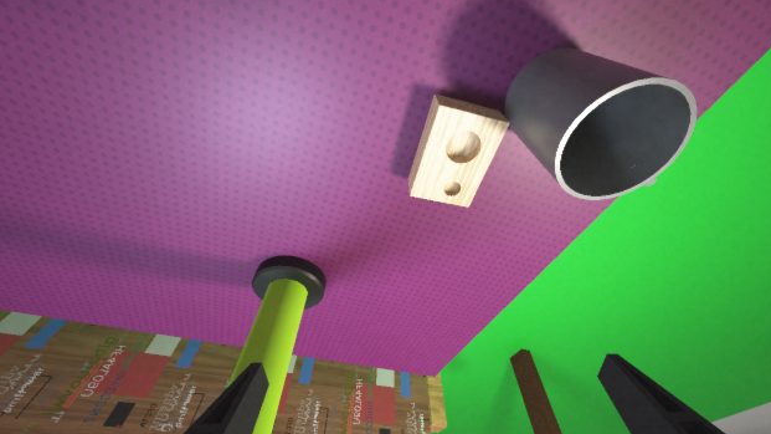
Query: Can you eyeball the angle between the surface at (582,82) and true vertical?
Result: 0°.
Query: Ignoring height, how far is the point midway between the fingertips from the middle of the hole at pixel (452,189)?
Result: 0.07 m.
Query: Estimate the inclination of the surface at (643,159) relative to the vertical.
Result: 0°.
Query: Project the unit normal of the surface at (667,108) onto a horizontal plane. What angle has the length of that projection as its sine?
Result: 90°.
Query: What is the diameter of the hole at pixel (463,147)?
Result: 0.03 m.
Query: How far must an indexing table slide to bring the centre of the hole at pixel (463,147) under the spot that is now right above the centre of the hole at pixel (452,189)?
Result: 0.04 m.
